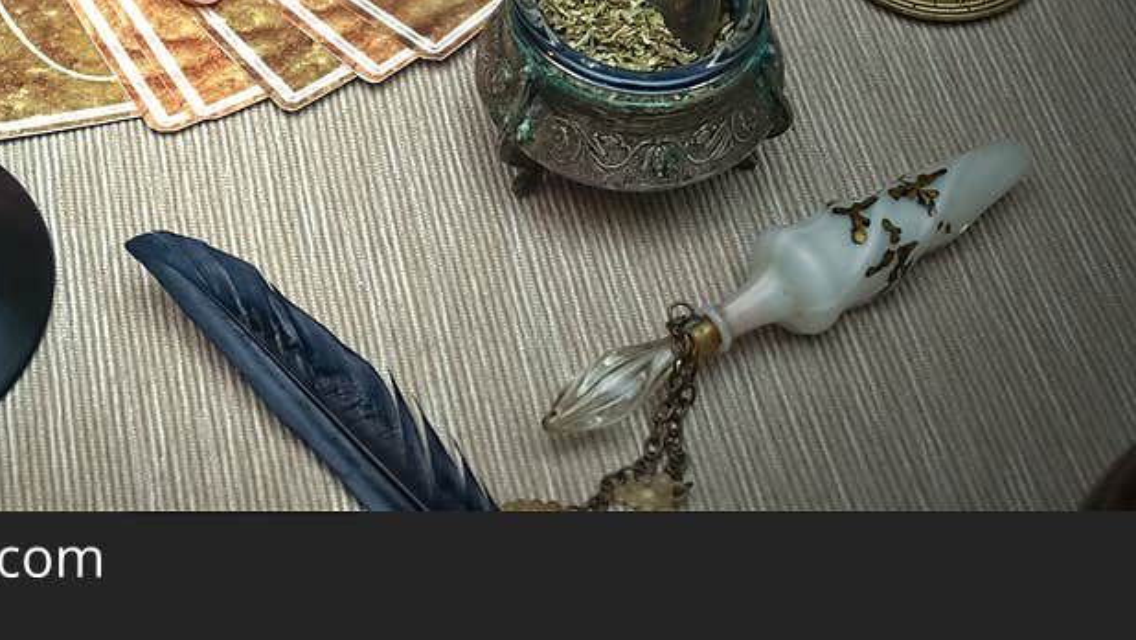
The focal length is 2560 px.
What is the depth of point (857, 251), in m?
0.50
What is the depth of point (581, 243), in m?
0.52
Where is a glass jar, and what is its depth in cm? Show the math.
Location: (625, 102)
Edge pixels: (478, 57), (787, 105)
Size in the image = √((787 - 478)² + (105 - 57)²) = 313 px
True size ≈ 6.1 cm
Depth = focal length × true size / size in the image = 2560 × 6.1 / 313 = 49.9 cm
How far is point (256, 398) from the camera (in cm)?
50.0
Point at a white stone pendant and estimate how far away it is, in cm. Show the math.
Location: (807, 274)
Edge pixels: (546, 425), (1028, 153)
Size in the image = √((1028 - 546)² + (425 - 153)²) = 553 px
True size ≈ 10.7 cm
Depth = focal length × true size / size in the image = 2560 × 10.7 / 553 = 49.5 cm
